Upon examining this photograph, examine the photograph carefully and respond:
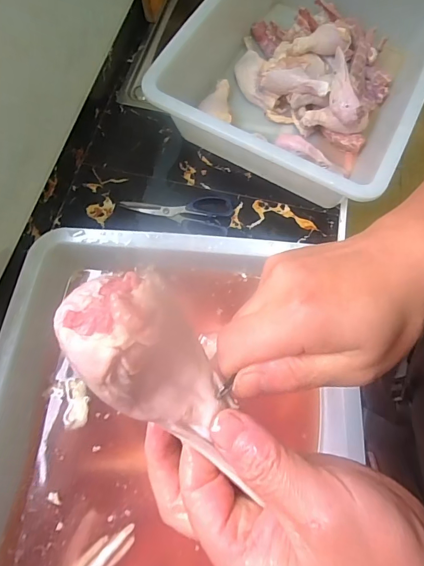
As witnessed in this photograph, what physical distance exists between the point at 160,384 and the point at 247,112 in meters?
0.59

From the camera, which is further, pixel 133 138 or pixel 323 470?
pixel 133 138

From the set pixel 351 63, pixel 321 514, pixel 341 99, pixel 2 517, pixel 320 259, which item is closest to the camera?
pixel 321 514

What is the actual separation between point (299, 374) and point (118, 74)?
68.8 cm

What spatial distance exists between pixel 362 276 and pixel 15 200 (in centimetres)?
47.0

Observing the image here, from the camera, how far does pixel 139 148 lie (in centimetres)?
67.4

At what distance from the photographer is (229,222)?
0.64 meters

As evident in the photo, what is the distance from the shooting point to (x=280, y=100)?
64.8cm

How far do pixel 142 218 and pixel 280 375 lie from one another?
478 millimetres

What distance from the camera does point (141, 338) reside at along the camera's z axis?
18.1 cm

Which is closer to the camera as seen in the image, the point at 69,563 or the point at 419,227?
the point at 419,227

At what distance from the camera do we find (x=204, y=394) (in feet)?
0.69

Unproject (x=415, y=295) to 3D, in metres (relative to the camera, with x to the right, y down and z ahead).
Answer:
(0.107, 0.004, 0.206)

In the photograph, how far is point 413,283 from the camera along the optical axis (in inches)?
8.07

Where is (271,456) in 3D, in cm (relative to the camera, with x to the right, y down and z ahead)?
(2.8, 7.3, 19.8)

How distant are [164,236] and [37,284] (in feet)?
0.50

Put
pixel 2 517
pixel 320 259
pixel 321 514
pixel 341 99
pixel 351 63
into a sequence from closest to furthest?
pixel 321 514 → pixel 320 259 → pixel 2 517 → pixel 341 99 → pixel 351 63

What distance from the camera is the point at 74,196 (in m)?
0.65

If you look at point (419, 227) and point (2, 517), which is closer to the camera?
point (419, 227)

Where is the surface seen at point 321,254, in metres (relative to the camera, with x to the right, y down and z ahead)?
(0.062, -0.018, 0.219)

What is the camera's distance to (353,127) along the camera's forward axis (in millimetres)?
623

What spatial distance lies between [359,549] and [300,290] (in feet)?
0.34

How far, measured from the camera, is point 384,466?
37.1cm
